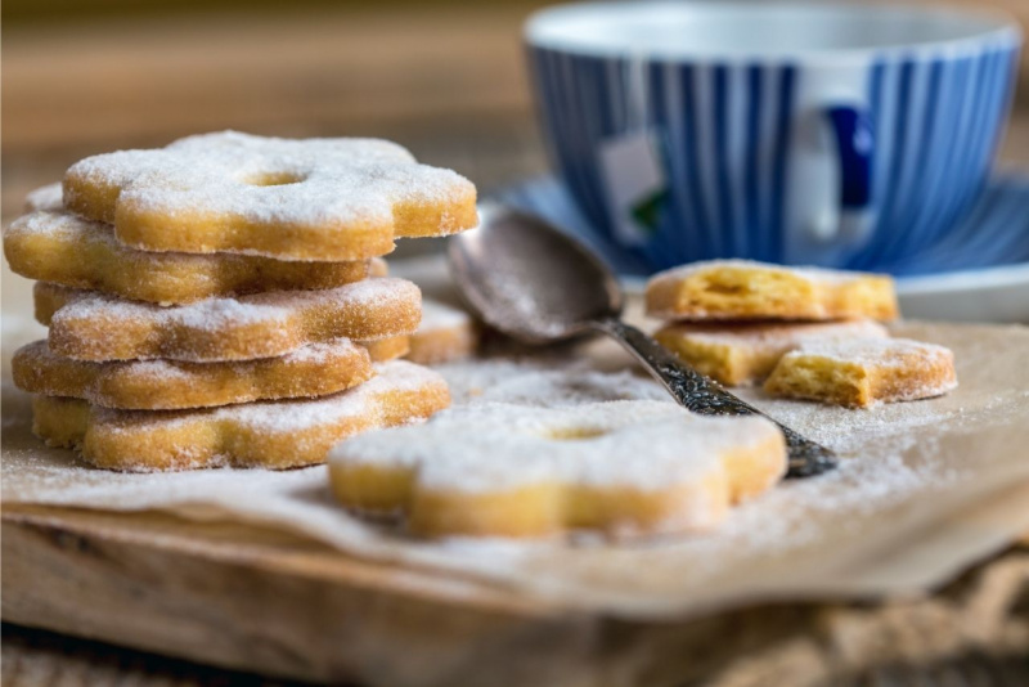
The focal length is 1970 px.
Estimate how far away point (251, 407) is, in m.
0.309
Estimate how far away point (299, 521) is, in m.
0.273
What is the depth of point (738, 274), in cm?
34.7
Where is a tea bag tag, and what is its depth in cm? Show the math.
Position in the image: (633, 185)
Edge pixels: (630, 134), (637, 245)
Apparent size = √((637 - 630)² + (245 - 134)²) = 111 px
True size ≈ 2.6 cm
Depth = focal length · true size / apparent size = 1970 · 2.6 / 111 = 46.1 cm
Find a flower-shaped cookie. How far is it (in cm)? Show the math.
Position in the image: (561, 467)
Edge pixels: (333, 475), (785, 463)
Apparent size = √((785 - 333)² + (475 - 463)²) = 452 px
True size ≈ 6.3 cm
Depth = focal length · true size / apparent size = 1970 · 6.3 / 452 = 27.5 cm
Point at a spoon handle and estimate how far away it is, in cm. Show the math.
Position in the image: (710, 395)
Edge pixels: (594, 320), (826, 470)
Apparent size = √((826 - 594)² + (470 - 320)²) = 276 px
True size ≈ 4.5 cm
Depth = focal length · true size / apparent size = 1970 · 4.5 / 276 = 32.1 cm
